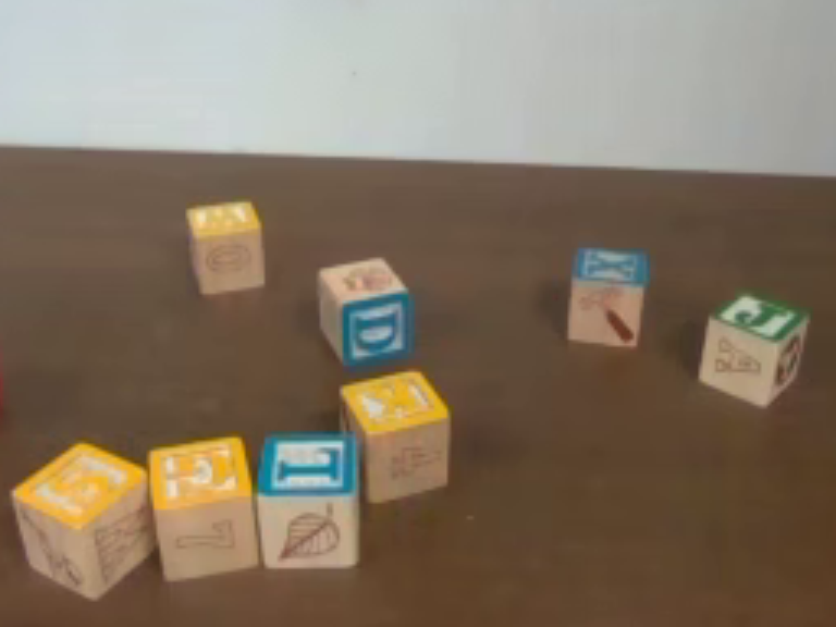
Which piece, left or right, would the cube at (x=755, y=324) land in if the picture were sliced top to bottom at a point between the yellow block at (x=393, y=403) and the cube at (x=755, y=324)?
Right

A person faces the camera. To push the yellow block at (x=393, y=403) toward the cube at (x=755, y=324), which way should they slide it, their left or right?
Left

